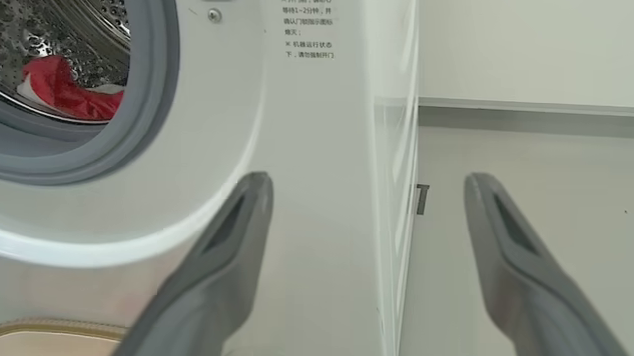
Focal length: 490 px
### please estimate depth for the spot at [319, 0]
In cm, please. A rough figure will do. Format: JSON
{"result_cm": 23}

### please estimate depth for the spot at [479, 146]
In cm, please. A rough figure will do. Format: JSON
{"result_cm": 80}

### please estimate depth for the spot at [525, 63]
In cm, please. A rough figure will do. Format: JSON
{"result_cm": 73}

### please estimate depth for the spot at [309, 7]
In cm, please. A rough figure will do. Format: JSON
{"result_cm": 23}

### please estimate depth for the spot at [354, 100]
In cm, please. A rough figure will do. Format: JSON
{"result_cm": 26}

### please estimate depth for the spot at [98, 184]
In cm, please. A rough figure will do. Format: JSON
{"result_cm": 35}

